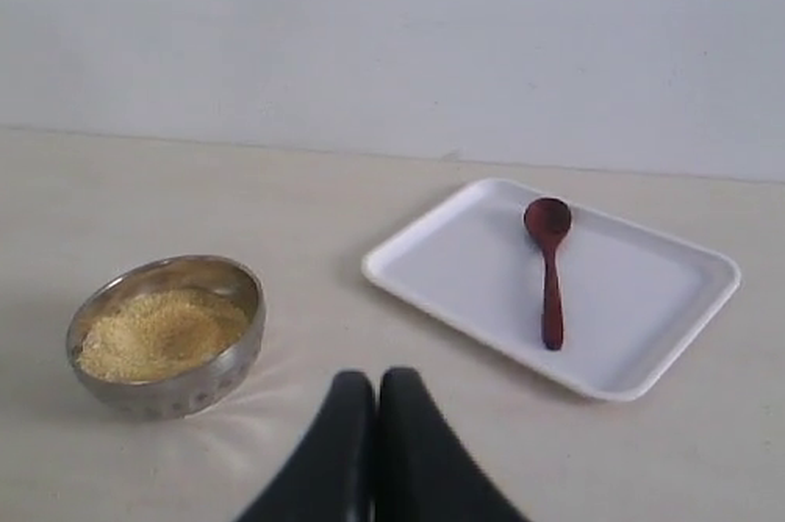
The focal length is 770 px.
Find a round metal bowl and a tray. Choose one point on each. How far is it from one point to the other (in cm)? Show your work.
Round metal bowl: at (177, 396), depth ~ 51.7 cm
Tray: at (643, 289), depth ~ 61.8 cm
Offset across the image ~ 35.1 cm
Depth offset = 61.8 - 51.7 = 10.1 cm
Distance = sqrt(offset across the image**2 + depth offset**2) = sqrt(35.1**2 + 10.1**2) = 36.5 cm
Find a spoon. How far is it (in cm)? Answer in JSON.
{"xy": [546, 216], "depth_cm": 69.7}
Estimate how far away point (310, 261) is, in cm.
70.1
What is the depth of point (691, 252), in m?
0.642
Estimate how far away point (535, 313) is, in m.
0.607
